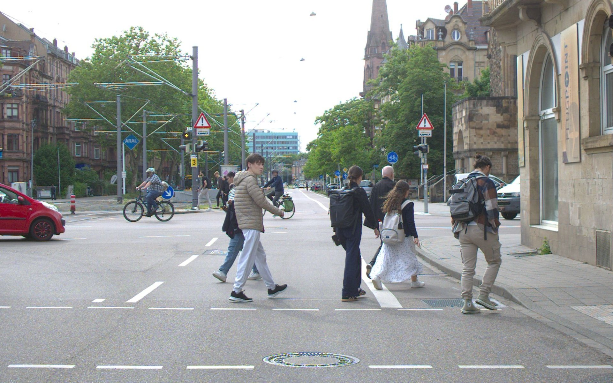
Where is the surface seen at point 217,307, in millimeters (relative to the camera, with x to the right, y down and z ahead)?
(-1024, 1398, 12882)

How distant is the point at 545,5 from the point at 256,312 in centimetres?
1025

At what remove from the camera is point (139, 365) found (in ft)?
28.3

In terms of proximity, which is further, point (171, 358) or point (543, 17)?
point (543, 17)

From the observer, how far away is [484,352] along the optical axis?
925cm

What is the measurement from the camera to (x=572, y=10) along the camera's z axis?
18126 millimetres

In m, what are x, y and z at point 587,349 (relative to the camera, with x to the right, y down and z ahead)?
(2.45, 1.39, 9.46)

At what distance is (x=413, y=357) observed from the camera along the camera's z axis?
912cm

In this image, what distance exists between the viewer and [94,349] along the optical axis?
31.0ft

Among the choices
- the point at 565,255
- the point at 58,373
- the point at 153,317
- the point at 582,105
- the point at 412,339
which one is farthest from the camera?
the point at 565,255

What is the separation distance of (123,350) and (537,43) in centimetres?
1391

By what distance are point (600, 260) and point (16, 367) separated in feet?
35.2

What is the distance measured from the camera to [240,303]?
13.3 metres

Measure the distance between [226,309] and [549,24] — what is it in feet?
33.4

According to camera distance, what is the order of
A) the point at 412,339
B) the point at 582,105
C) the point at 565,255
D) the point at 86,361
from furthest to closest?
1. the point at 565,255
2. the point at 582,105
3. the point at 412,339
4. the point at 86,361

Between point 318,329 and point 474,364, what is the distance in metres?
2.46

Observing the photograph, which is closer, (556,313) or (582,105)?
(556,313)

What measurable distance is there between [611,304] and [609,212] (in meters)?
3.83

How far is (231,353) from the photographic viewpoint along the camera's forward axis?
9264 millimetres

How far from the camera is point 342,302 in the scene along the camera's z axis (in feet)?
44.3

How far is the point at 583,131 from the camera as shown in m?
17.8

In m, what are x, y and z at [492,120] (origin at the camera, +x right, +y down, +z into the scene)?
(12.43, -4.41, 72.14)
